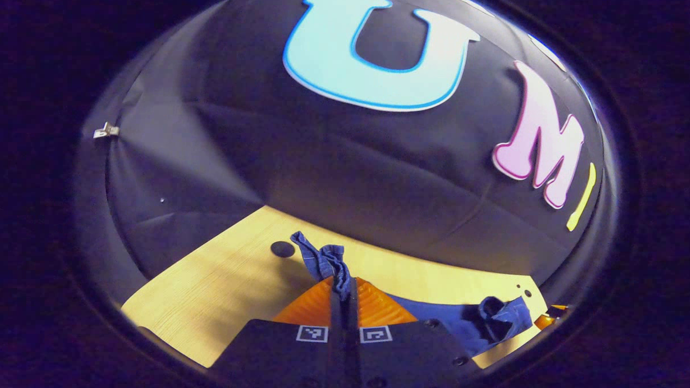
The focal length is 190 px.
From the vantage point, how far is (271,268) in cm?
33.7

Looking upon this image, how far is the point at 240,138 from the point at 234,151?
46 mm

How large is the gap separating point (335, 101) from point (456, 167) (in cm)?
24.4

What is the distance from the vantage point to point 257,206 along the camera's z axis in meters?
0.483

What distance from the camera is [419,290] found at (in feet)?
1.193

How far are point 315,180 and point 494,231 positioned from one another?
1.495ft

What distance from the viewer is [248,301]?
0.803 feet

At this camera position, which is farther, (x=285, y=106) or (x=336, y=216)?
(x=336, y=216)

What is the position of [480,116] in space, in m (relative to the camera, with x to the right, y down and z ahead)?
(0.221, -0.144, 0.213)

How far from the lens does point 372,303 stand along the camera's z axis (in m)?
0.096

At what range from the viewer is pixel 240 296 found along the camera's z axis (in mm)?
247

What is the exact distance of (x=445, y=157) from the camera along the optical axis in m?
0.274

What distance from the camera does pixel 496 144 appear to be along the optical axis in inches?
8.94

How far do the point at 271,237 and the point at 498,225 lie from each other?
0.562 m

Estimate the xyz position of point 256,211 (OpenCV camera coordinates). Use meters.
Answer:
(-0.259, 0.060, 0.490)

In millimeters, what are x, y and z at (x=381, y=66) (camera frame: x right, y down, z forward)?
(54, -217, 206)

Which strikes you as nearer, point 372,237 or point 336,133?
point 336,133

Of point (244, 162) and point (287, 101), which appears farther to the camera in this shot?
point (244, 162)

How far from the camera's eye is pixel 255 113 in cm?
30.2

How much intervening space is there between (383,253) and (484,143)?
0.385 m

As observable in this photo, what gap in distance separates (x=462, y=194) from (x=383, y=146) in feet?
0.620
